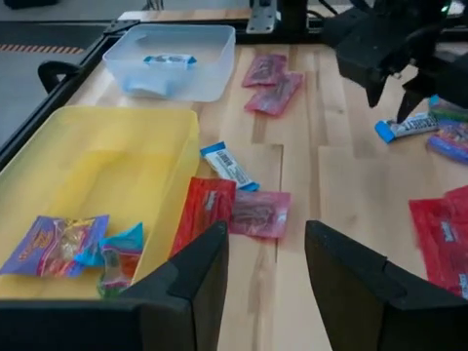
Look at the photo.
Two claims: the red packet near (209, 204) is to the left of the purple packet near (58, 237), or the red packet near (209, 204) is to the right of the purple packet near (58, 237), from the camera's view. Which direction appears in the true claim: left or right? right
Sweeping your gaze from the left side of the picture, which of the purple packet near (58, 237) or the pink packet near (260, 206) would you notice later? the pink packet
